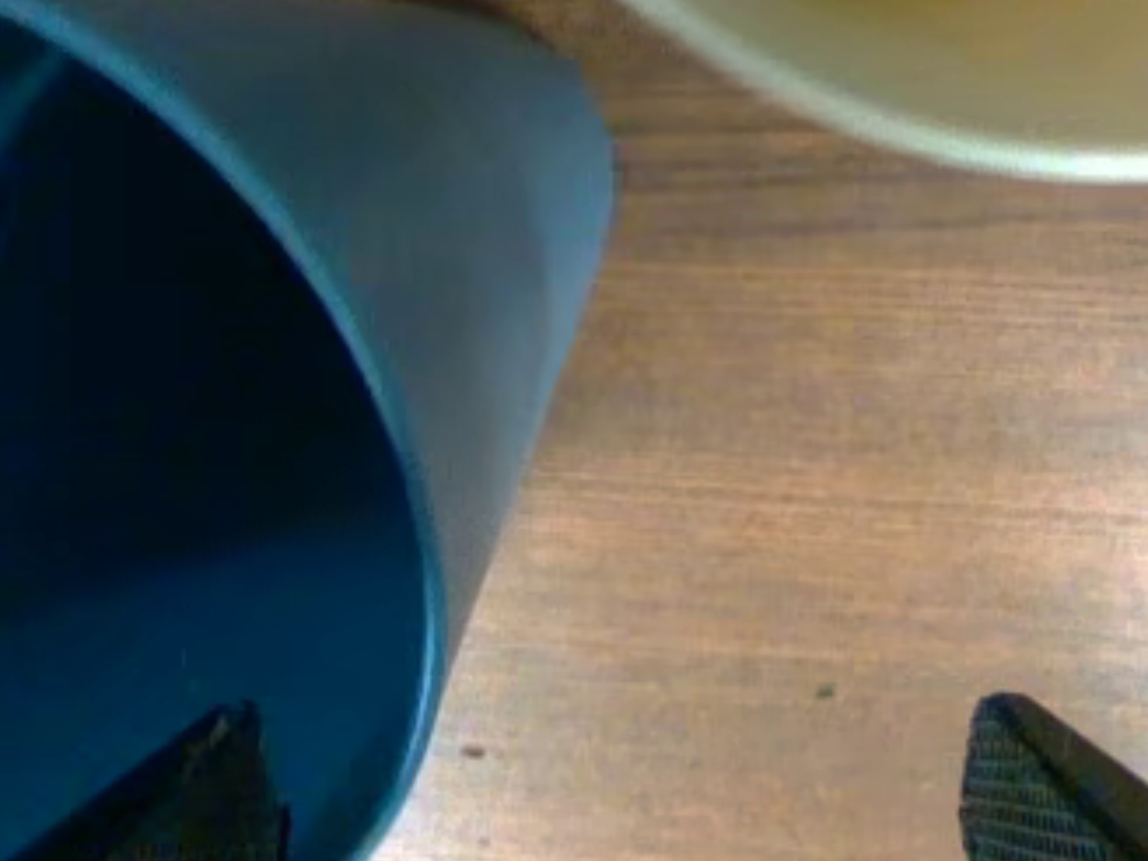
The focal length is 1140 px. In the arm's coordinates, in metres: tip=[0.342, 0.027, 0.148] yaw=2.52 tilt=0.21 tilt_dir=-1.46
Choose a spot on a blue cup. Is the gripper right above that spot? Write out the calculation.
Blue cup: pixel (50, 271)
Going straight down, the gripper lands at: (737, 301)
Gap right in the picture ~ -0.093 m
Gap up in the picture ~ 0.024 m
Picture right, in the arm's axes = (cos(yaw), sin(yaw)) = (cos(2.52), sin(2.52)) = (-0.813, 0.582)
Picture up, in the arm's axes = (-sin(yaw), cos(yaw)) = (-0.582, -0.813)
Move = gap right * picture right + gap up * picture up = -0.093 * (-0.813, 0.582) + 0.024 * (-0.582, -0.813) = (0.062, -0.074) m
Goal = tip + move = (0.342, 0.027) + (0.062, -0.074) = (0.404, -0.047) m
Length of the move = sqrt(0.062**2 + (-0.074)**2) = 0.097 m
Lined up (within 0.02 m)? 0.097 >= 0.02, so no
